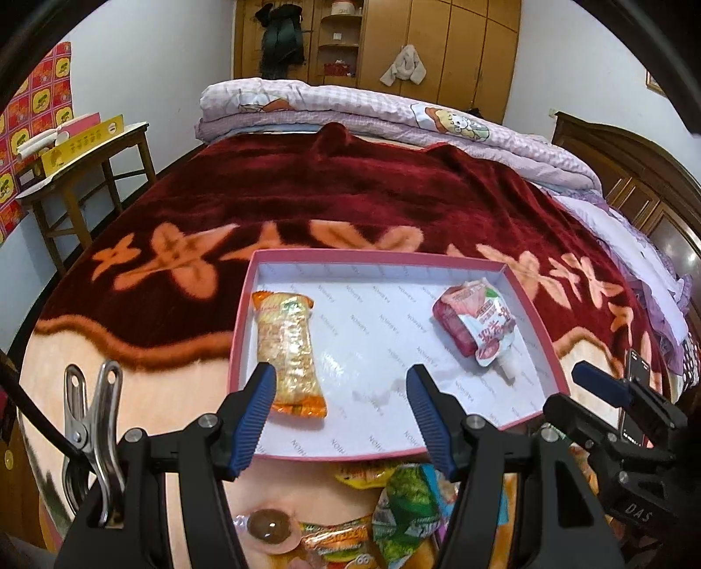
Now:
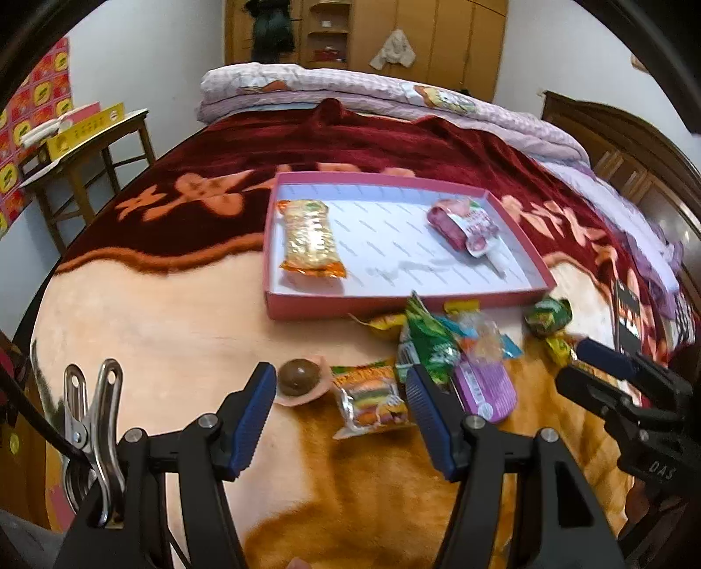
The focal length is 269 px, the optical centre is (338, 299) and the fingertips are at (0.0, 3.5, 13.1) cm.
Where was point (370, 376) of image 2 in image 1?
[341, 537]
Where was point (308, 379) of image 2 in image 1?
[277, 532]
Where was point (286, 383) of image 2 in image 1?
[255, 531]
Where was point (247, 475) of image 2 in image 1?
out of view
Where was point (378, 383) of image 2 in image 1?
[349, 543]
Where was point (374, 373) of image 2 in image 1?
[346, 534]
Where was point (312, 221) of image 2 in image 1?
[289, 332]
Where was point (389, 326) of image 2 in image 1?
[368, 486]
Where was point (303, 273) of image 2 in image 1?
[276, 408]
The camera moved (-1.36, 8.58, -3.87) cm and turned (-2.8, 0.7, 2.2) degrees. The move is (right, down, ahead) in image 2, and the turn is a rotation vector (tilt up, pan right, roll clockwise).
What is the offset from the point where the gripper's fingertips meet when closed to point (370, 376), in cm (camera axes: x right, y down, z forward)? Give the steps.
Match in image 1: (341, 537)
Lens distortion: too large to triangulate
Depth by eye: about 15.4 cm
Right of the camera: about 1.9 cm
Down from the camera: about 4.6 cm
Offset = (right, down, depth) - fingertips = (1.9, 4.6, 15.4) - (0.0, 3.5, 13.1) = (1.9, 1.1, 2.3) cm
Would closing now pinch that exact spot? no
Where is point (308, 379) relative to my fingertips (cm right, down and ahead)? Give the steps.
Match in image 1: (277, 532)
Lens distortion: too large to triangulate
Depth by eye: about 15.3 cm
Right of the camera: about -1.8 cm
Down from the camera: about 4.7 cm
Offset = (right, down, depth) - fingertips = (-1.8, 4.7, 15.3) - (0.0, 3.5, 13.1) = (-1.8, 1.2, 2.2) cm
Would closing now pinch that exact spot? no
